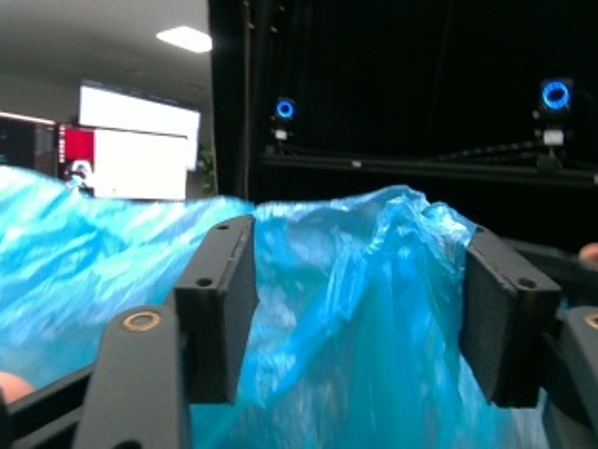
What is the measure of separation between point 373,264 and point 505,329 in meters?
0.033

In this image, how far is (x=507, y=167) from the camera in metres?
1.062

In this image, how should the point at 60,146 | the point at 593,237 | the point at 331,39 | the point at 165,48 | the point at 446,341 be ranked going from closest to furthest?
1. the point at 446,341
2. the point at 593,237
3. the point at 331,39
4. the point at 60,146
5. the point at 165,48

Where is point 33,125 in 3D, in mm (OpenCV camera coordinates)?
(-1217, -456, 1919)

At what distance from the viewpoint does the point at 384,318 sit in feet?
0.312

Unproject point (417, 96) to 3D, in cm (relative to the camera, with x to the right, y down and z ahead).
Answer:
(38.3, -41.3, 132.8)

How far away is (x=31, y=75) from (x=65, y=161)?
3899 millimetres

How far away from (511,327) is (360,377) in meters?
0.037

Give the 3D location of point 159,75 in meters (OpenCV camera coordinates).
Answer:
(-1.715, -1.837, 5.141)

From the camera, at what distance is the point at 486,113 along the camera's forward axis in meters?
1.187

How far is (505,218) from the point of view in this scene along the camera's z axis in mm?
1140

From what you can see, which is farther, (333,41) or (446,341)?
(333,41)

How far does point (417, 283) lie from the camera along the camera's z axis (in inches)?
3.68

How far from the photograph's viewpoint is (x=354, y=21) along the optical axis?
1460 mm

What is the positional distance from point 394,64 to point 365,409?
1438mm

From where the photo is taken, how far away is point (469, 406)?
0.091 m

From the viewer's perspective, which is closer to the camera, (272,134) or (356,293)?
(356,293)

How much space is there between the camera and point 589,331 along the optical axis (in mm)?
63

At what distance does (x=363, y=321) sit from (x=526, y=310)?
36mm

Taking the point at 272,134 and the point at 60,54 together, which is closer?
the point at 272,134

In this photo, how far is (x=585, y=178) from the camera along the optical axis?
937 millimetres

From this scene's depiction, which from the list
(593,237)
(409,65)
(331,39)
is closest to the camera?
(593,237)

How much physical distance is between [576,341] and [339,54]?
62.51 inches
